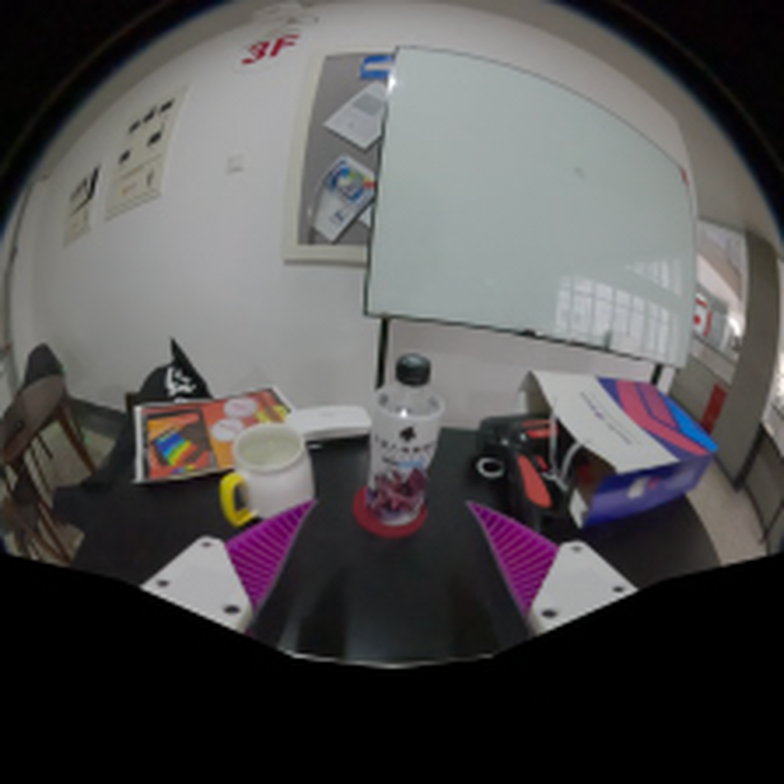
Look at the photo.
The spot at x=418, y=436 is 0.138 m above the table.
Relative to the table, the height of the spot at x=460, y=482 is 0.000 m.
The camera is 0.289 m above the table.
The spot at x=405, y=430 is 0.144 m above the table.
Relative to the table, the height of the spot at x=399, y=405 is 0.160 m.
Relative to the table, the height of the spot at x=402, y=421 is 0.152 m.
